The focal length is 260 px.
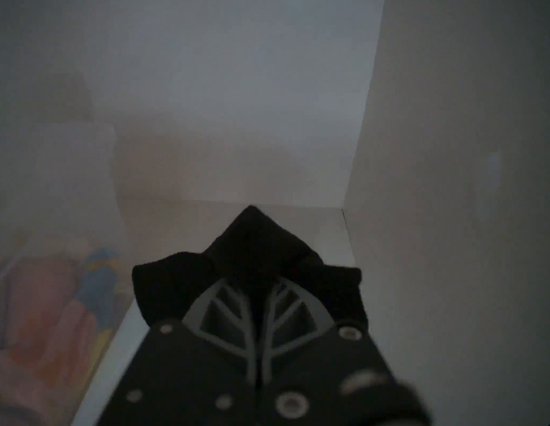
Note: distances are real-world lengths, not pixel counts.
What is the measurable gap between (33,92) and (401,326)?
0.694m

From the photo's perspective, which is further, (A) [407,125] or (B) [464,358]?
(A) [407,125]

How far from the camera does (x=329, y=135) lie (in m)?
0.434

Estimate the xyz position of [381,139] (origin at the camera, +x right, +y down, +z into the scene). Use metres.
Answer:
(0.143, -0.098, 0.341)

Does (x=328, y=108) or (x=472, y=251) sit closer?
(x=472, y=251)

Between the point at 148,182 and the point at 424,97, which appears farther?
the point at 148,182

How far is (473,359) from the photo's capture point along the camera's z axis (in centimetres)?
16.1

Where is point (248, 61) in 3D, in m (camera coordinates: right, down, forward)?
(-0.039, -0.226, 0.367)

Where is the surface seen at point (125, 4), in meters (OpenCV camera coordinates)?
(-0.218, -0.305, 0.311)

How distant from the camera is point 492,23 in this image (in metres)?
0.134

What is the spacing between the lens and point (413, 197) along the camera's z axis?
10.41 inches

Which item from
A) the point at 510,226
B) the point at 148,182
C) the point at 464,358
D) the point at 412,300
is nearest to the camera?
the point at 510,226

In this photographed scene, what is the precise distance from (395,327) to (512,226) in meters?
0.185

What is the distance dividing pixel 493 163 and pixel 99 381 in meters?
0.419

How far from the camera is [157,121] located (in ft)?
1.408

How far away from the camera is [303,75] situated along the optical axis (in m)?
0.378

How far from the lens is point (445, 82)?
0.203 meters

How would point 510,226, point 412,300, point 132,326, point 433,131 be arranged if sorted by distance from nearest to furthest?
point 510,226, point 433,131, point 412,300, point 132,326

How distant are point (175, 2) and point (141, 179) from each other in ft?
1.065

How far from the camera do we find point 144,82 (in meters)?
0.386

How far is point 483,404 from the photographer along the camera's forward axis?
13.9 centimetres

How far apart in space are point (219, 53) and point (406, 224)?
0.346 meters

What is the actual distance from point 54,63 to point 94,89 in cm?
9.0
